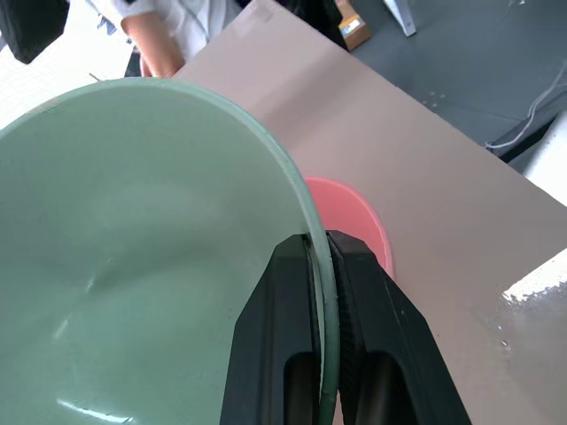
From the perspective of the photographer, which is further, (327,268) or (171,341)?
(171,341)

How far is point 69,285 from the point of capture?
0.13 metres

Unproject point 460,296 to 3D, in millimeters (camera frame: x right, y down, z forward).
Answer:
(100, 46, 198)

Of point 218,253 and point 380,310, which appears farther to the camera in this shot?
point 218,253

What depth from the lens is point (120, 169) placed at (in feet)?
0.40

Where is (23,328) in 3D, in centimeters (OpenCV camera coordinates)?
(-9.6, 4.2, 12.6)

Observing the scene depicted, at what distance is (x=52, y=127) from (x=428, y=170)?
0.23m

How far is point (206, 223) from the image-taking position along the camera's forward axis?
0.397 feet

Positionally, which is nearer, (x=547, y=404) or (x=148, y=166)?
(x=148, y=166)

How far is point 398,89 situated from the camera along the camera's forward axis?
0.996ft

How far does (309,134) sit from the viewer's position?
343 millimetres

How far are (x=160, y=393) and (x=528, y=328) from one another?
6.85 inches

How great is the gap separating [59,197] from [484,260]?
0.700ft

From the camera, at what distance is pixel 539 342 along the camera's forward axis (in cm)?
16.9

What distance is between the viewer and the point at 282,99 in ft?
1.30

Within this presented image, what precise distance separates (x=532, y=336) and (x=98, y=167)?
209 millimetres

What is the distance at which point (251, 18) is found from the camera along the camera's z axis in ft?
1.81

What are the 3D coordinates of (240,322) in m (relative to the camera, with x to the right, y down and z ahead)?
(-0.008, 0.020, 0.064)

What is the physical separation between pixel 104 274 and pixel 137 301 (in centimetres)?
1.8

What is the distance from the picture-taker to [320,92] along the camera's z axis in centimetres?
36.4

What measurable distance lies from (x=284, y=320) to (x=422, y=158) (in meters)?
0.23

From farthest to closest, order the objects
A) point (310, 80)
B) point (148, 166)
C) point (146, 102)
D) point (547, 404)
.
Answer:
point (310, 80) > point (547, 404) > point (148, 166) > point (146, 102)

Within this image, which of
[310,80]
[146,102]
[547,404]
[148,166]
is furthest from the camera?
[310,80]
